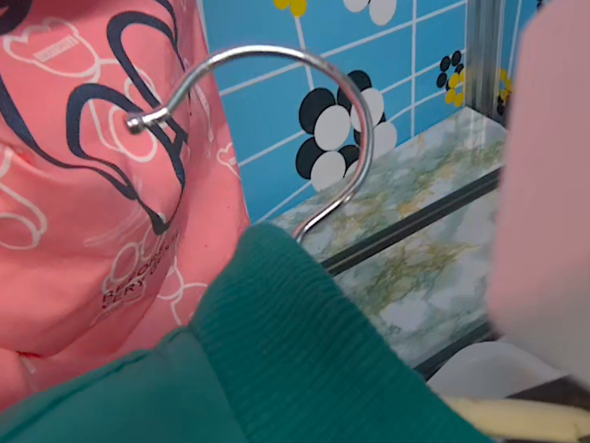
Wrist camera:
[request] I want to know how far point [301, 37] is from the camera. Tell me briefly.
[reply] Looking through the camera, point [301, 37] is about 62.8 cm away.
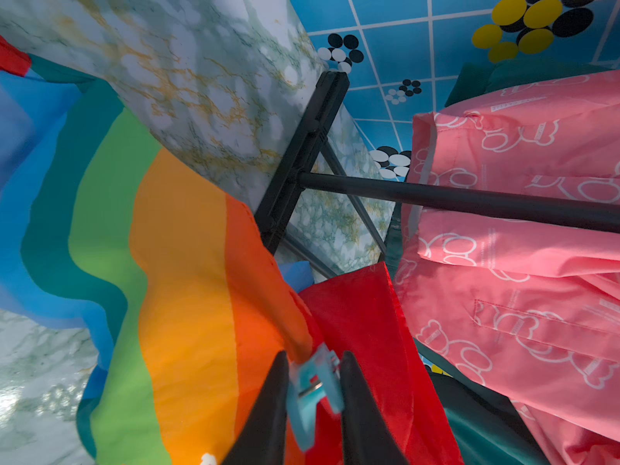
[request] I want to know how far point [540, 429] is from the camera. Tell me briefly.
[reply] Looking through the camera, point [540, 429] is about 26.8 cm away.
